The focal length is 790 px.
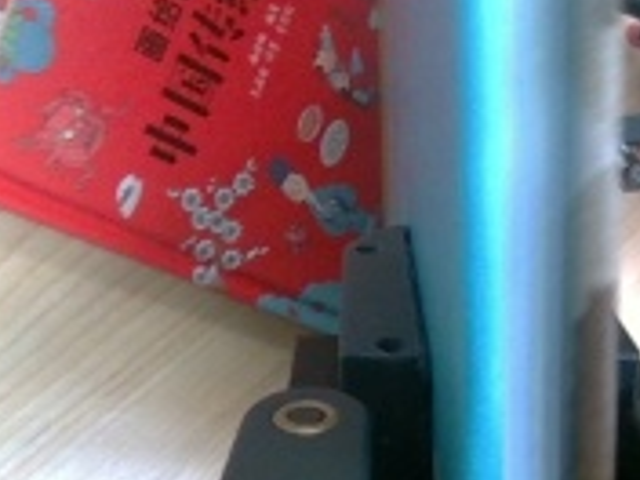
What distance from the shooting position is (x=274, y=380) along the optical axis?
29.3cm

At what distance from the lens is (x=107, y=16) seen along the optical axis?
24.8 cm

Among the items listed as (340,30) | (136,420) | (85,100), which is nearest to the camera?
(85,100)

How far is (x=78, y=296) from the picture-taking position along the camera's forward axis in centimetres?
25.7

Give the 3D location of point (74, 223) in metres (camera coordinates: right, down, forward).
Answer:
(-0.074, -0.005, 0.246)

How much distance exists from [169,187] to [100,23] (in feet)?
0.17

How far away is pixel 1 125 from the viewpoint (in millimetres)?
234

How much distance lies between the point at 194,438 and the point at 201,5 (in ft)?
0.48

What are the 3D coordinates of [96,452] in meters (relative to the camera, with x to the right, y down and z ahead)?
(-0.073, 0.070, 0.262)

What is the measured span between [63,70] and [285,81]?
0.242 feet

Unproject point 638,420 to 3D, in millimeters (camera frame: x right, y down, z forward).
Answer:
(30, 17, 73)

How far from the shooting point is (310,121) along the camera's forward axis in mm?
285

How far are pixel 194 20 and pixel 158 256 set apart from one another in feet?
0.25

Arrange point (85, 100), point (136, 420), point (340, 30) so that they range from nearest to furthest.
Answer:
point (85, 100) < point (136, 420) < point (340, 30)

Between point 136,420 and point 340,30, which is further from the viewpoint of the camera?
point 340,30

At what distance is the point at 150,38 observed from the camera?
0.26m

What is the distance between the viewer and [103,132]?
0.25 meters

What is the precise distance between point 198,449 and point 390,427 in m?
0.21

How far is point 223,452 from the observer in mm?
284

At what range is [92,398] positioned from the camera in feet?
0.86

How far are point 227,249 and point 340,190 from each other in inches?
1.93

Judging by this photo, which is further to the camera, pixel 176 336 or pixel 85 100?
pixel 176 336
